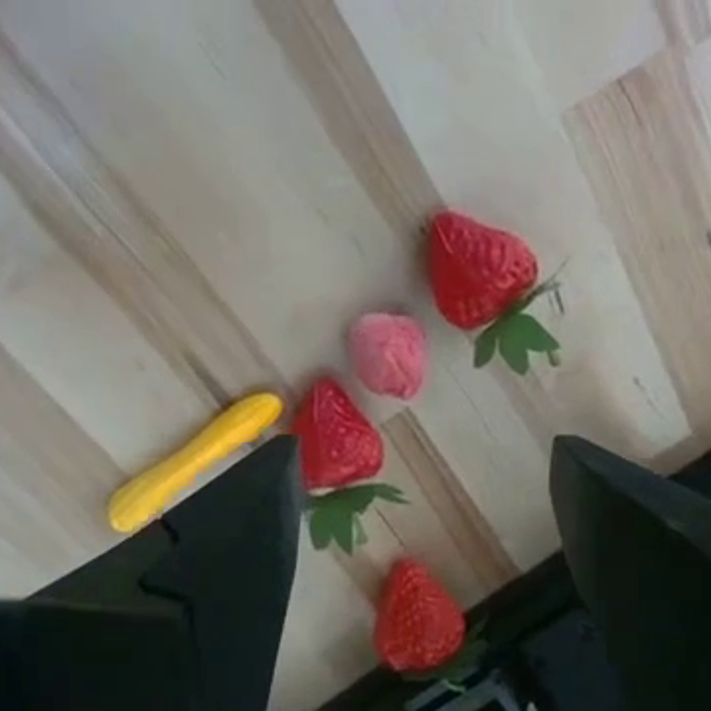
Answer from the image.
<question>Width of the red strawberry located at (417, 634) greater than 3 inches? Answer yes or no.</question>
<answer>no</answer>
